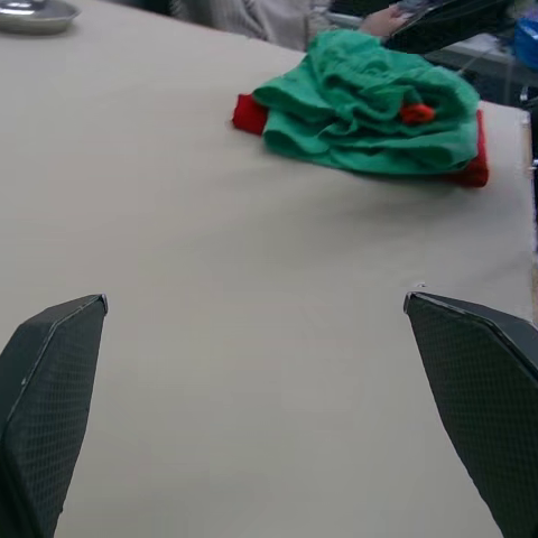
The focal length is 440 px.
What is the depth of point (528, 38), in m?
0.99
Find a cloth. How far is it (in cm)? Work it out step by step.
Position in the image: (335, 107)
Endpoints: (260, 86), (474, 118)
Apparent size = √((474 − 260)² + (118 − 86)²) = 216 px
Actual size ≈ 18.9 cm
Distance from the camera = focal length × actual size ÷ apparent size = 440 × 18.9 ÷ 216 = 38.5 cm
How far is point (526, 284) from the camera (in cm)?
27.2
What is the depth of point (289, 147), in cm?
38.2
